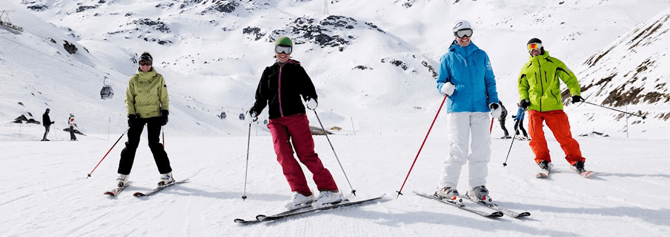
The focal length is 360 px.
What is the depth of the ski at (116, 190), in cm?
480.9
